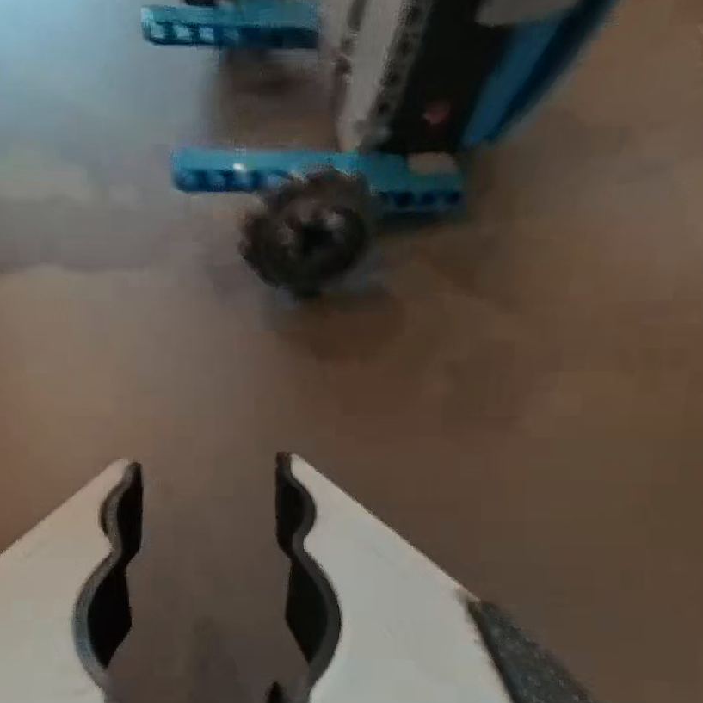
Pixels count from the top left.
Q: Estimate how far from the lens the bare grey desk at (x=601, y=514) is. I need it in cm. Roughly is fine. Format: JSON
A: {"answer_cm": 19}
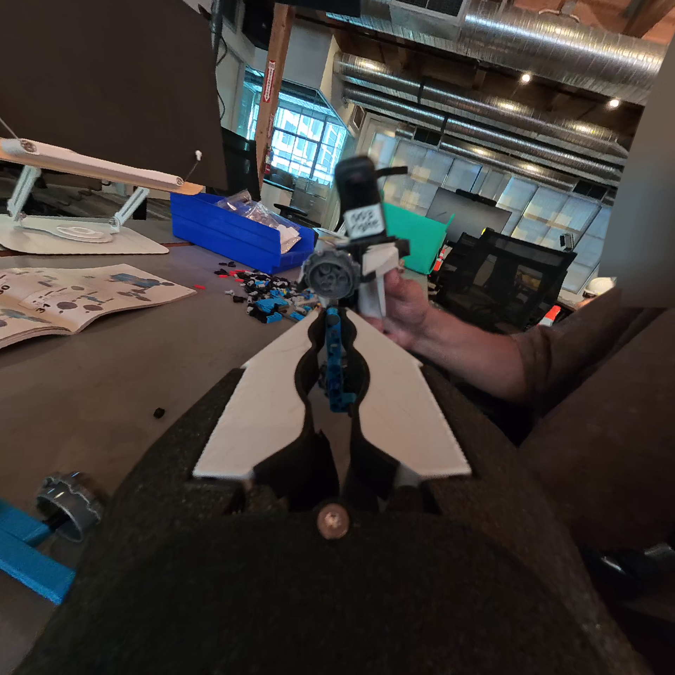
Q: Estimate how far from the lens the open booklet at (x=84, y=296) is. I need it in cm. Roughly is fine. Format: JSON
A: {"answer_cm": 32}
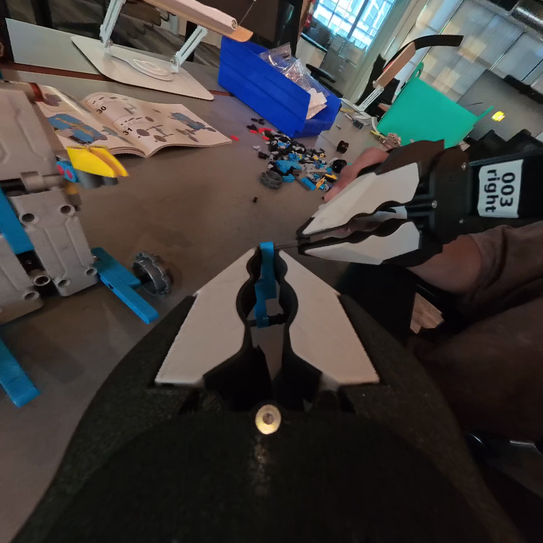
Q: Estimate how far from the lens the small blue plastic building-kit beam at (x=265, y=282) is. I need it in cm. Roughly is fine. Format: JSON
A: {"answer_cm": 15}
